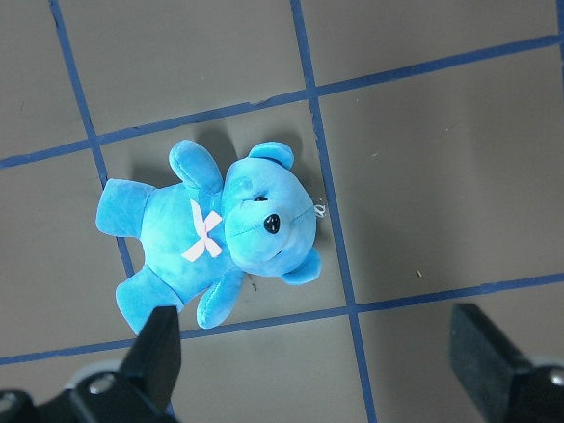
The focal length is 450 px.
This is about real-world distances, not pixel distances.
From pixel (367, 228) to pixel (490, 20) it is 0.23 metres.
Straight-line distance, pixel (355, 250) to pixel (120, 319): 0.27 metres.
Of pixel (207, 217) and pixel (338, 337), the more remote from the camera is pixel (338, 337).
